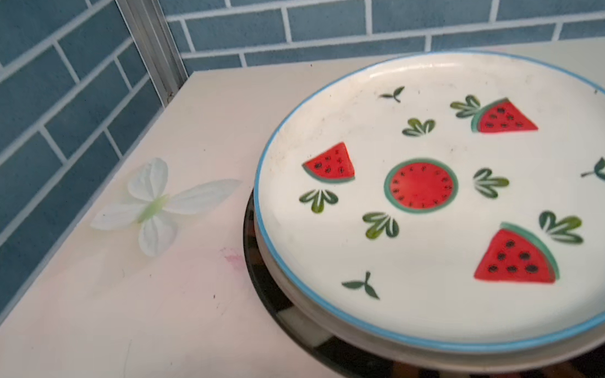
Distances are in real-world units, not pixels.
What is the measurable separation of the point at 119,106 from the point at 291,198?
0.301 metres

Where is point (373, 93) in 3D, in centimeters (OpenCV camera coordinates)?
(5.1, -6.2, 27.8)

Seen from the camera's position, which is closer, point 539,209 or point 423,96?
point 539,209

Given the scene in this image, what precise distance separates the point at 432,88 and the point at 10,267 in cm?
35.2

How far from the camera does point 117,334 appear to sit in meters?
0.213

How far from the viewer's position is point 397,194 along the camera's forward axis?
0.692ft

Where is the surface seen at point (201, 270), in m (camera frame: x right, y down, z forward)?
(-0.066, 0.051, 0.237)

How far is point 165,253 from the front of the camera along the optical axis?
25.5cm

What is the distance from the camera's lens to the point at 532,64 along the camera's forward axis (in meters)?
0.245

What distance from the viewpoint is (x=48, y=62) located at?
0.348m

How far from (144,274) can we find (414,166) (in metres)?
0.186

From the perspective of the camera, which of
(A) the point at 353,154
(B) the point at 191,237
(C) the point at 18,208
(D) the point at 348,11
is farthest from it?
(D) the point at 348,11

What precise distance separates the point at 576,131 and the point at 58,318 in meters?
0.330

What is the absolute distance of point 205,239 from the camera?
25.7 centimetres

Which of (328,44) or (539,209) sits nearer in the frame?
(539,209)

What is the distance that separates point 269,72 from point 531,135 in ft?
0.941

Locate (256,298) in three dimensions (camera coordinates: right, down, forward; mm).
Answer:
(-27, 62, 213)

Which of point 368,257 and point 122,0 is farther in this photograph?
point 122,0

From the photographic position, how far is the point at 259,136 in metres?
0.339

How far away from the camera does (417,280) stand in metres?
0.171

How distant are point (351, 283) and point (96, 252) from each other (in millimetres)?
197

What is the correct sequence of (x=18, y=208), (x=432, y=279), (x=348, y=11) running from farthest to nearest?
(x=348, y=11) → (x=18, y=208) → (x=432, y=279)

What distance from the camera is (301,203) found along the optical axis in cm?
21.8
